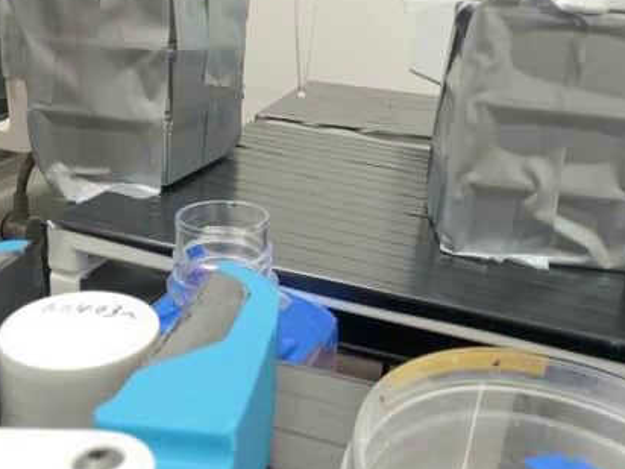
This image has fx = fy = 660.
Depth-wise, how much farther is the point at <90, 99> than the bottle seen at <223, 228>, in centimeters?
11
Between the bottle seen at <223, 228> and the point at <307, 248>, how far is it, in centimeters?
8
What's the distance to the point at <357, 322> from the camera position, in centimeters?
30
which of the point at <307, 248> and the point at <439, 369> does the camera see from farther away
point at <307, 248>
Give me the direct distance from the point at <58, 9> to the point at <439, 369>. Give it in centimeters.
28
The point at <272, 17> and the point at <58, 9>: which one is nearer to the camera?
point at <58, 9>
